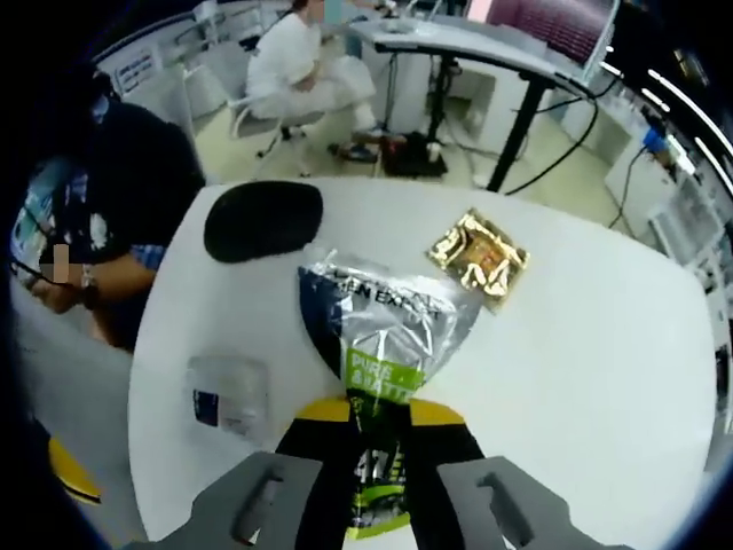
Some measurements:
The distance from the gold sachet at [481, 256] to the surface at [506, 432] is 12.0 cm.
Seen from the camera, the gold sachet at [481, 256] lies at a depth of 16.1 cm.
Ranking the surface at [414, 224] and the surface at [259, 234] by depth, the farther comes out as the surface at [414, 224].
Of the surface at [362, 86] and the surface at [559, 339], the camera is farther from the surface at [362, 86].
The z-distance from the camera to the surface at [393, 339] is 10.8 cm.
The Euclidean distance from the surface at [559, 339] to the surface at [250, 103] measures 130.8 cm.
The distance between the lens and the surface at [506, 432] is 11.3 cm.
The distance between the lens and the surface at [250, 103] is 75.6 cm.
